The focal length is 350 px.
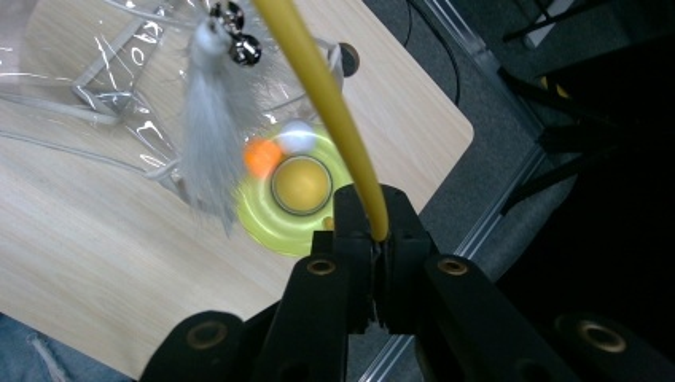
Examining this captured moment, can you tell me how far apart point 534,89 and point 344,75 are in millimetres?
1101

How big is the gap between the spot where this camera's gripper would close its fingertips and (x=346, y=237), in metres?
0.03

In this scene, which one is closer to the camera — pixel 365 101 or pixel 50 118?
pixel 50 118

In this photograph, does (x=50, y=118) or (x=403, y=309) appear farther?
(x=50, y=118)

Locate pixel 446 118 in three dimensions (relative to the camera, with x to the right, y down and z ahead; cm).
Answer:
(17.9, -11.8, 56.5)

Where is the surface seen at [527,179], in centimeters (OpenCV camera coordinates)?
(79.3, -4.8, 143.1)

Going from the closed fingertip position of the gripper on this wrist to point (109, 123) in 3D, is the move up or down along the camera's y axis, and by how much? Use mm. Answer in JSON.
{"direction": "up", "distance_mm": 86}

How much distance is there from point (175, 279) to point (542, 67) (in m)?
1.55

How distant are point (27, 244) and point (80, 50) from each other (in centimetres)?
23.3

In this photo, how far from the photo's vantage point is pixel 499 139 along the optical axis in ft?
4.51

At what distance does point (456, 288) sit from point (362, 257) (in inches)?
0.93

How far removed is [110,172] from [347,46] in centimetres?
35.6

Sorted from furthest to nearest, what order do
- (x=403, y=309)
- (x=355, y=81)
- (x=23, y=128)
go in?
1. (x=355, y=81)
2. (x=23, y=128)
3. (x=403, y=309)

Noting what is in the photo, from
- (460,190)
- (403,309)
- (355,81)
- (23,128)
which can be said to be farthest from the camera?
(460,190)

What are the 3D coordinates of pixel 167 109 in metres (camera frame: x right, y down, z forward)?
(-0.212, -0.102, 0.432)

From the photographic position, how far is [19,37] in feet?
1.13

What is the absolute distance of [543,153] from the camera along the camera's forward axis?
1448 millimetres

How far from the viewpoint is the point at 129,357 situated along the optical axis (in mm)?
443

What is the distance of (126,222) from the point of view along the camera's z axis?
1.406ft

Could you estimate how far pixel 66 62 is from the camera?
39.3 cm

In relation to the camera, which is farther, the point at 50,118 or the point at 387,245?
the point at 50,118

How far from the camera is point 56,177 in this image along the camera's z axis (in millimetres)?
402

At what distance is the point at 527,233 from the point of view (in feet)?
4.80

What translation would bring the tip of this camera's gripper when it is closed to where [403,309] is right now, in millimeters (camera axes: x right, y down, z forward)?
(7, 22, -31)

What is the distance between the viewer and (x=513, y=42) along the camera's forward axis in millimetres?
1354

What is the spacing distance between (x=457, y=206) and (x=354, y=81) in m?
0.97

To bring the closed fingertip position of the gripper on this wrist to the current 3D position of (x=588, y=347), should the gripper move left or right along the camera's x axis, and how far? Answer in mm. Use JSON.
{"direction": "right", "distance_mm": 29}
